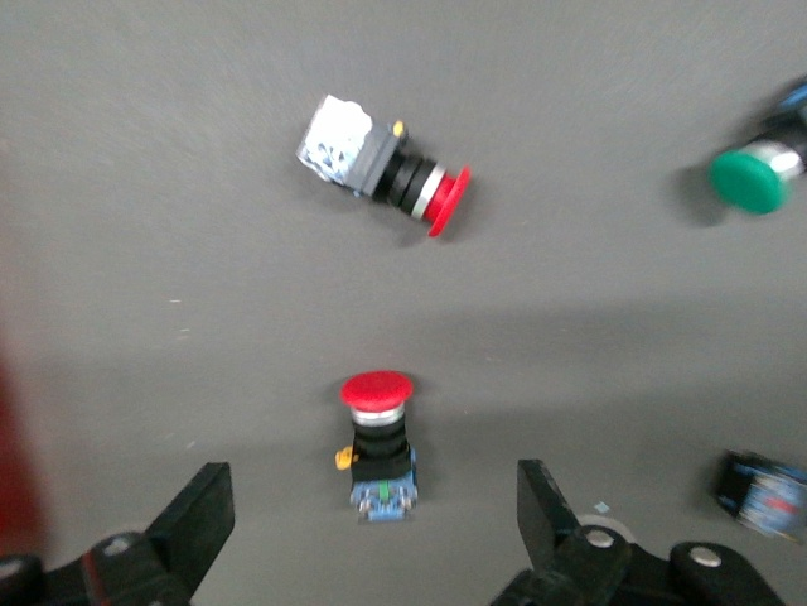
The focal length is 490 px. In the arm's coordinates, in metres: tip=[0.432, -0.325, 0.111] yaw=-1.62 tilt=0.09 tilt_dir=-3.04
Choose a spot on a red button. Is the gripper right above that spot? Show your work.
Red button: at (378, 436)
Where the gripper would land: (384, 400)
Error right in the picture ≈ -0.004 m
Error up in the picture ≈ -0.021 m
Picture right, in the arm's axes = (cos(yaw), sin(yaw)) = (cos(-1.62), sin(-1.62)) = (-0.049, -0.999)
Picture up, in the arm's axes = (-sin(yaw), cos(yaw)) = (0.999, -0.049)
Move = error right · picture right + error up · picture up = -0.004 · (-0.049, -0.999) + (-0.021) · (0.999, -0.049) = (-0.021, 0.005) m
New position = tip + move = (0.432, -0.325) + (-0.021, 0.005) = (0.411, -0.320) m
Length of the move = √((-0.021)² + 0.005²) = 0.022 m
Lined up (within 0.02 m)? 0.022 ≥ 0.02, so no
